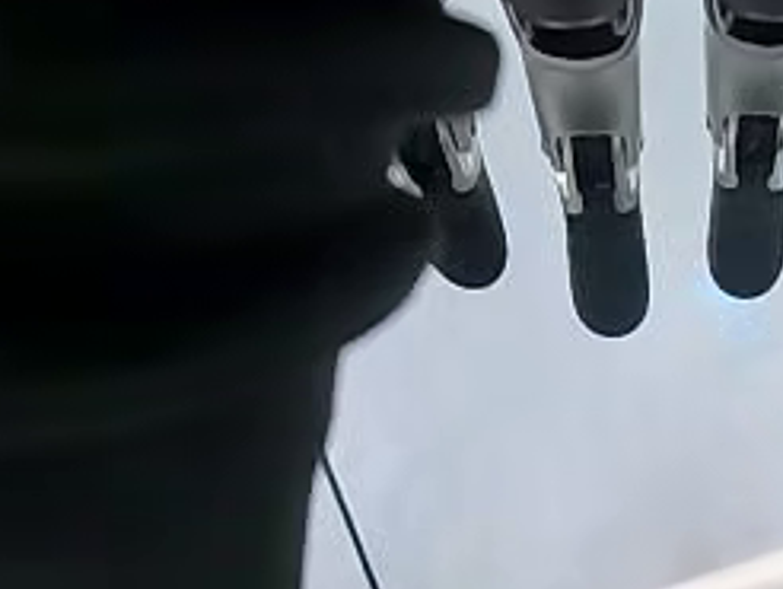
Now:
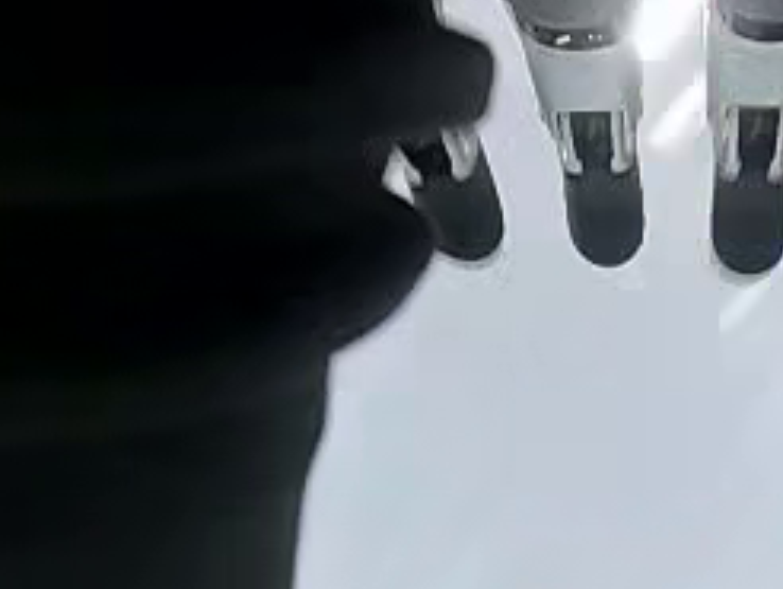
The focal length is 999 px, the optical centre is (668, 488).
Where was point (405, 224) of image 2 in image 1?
on the gripper
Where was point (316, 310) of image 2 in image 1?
on the gripper
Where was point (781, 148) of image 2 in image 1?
on the gripper
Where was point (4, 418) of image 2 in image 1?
on the gripper
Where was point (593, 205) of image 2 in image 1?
on the gripper
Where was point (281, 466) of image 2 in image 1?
on the gripper
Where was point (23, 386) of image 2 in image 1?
on the gripper
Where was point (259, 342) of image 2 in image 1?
on the gripper
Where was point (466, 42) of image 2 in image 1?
on the gripper
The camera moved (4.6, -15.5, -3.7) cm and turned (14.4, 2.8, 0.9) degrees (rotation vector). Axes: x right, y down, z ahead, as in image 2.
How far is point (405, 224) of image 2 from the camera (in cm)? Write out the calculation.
In image 1: it moves with the camera, so can't triangulate
Estimated depth ≈ 7.0 cm
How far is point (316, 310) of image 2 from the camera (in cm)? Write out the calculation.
In image 1: it moves with the camera, so can't triangulate
Estimated depth ≈ 6.2 cm
